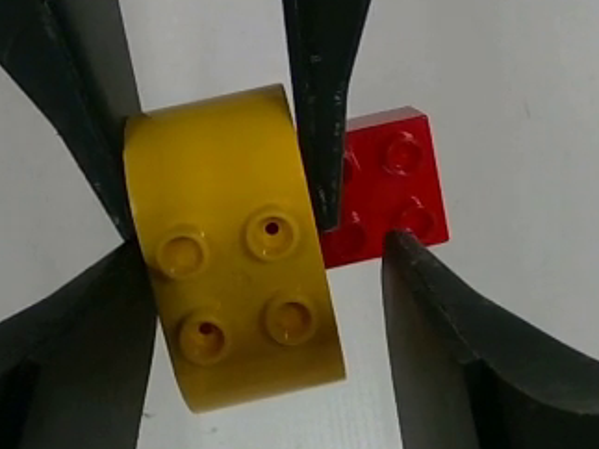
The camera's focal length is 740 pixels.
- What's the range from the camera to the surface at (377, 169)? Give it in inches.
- 6.6 inches.
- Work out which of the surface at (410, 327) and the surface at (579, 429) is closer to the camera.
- The surface at (579, 429).
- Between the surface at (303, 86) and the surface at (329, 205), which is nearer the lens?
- The surface at (303, 86).
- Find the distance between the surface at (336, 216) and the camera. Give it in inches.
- 6.0 inches.
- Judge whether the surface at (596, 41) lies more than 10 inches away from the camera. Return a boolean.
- True
